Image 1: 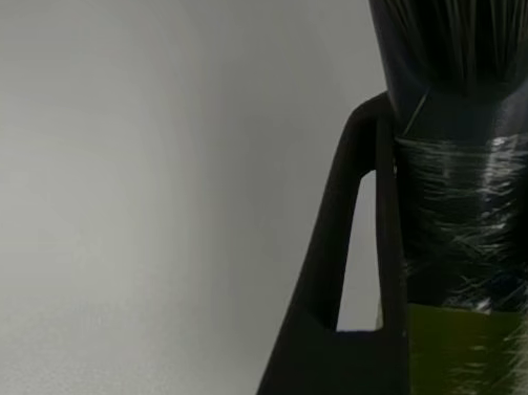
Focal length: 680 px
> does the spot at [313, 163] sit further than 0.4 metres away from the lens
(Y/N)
N
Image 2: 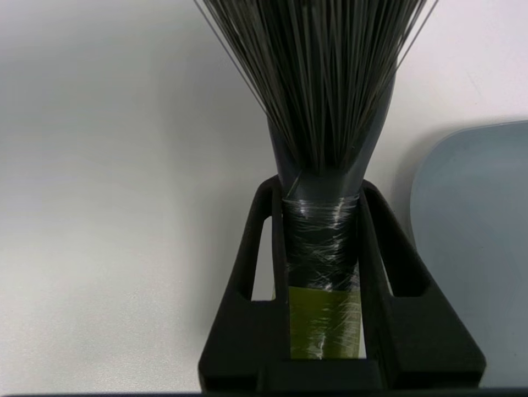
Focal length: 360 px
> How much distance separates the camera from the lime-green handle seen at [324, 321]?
It's 0.104 metres away.
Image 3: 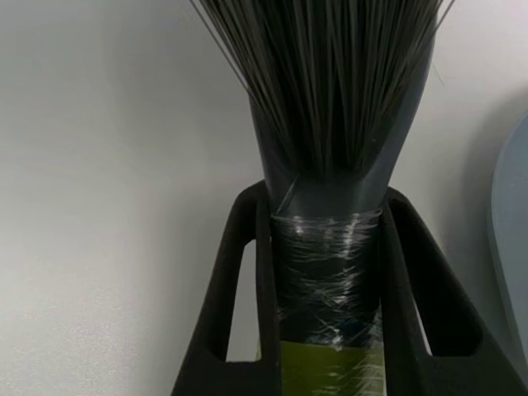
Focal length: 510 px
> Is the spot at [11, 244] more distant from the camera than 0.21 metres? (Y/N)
N
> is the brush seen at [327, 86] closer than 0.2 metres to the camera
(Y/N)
Y
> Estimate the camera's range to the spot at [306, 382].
About 0.102 metres from the camera.
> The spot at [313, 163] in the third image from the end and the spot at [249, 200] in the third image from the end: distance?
They're about 0.020 metres apart.
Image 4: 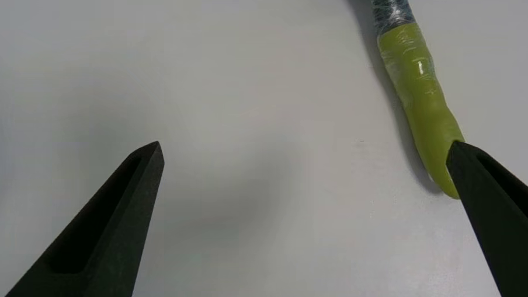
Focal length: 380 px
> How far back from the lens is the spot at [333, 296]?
Roughly 0.232 metres.
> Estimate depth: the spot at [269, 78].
The spot at [269, 78] sits about 0.263 metres away.
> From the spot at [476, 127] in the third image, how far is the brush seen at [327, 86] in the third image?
It's about 0.110 metres.
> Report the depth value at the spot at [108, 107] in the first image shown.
The camera is 0.190 metres from the spot at [108, 107] in the first image shown.
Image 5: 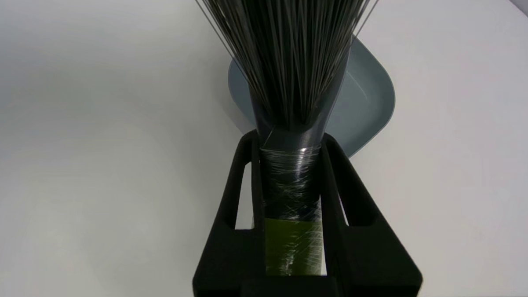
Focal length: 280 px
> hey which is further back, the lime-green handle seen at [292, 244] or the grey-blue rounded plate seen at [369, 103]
The grey-blue rounded plate is further away.
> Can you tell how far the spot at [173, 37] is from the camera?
I'd say 0.271 metres.
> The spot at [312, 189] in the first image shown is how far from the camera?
Around 0.188 metres.
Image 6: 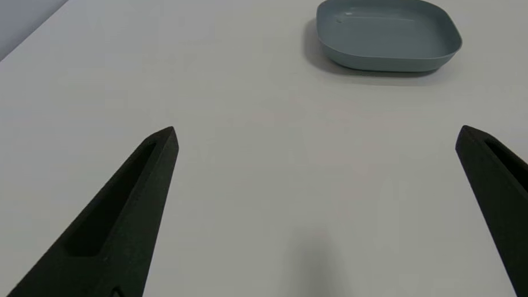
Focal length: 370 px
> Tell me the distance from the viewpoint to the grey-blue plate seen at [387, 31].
Maybe 0.382 metres.
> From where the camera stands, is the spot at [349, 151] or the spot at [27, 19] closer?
Looks like the spot at [349, 151].
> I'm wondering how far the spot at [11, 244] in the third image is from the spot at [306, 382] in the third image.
~0.095 metres
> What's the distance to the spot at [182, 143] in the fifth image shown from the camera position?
0.246 metres, roughly.
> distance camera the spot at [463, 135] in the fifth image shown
The spot at [463, 135] in the fifth image shown sits about 0.296 metres away.
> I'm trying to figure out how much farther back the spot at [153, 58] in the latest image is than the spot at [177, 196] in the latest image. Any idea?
My estimate is 0.136 metres.
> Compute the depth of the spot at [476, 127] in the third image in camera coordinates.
About 0.174 metres from the camera.
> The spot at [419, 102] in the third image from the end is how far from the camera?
Somewhere near 0.232 metres.
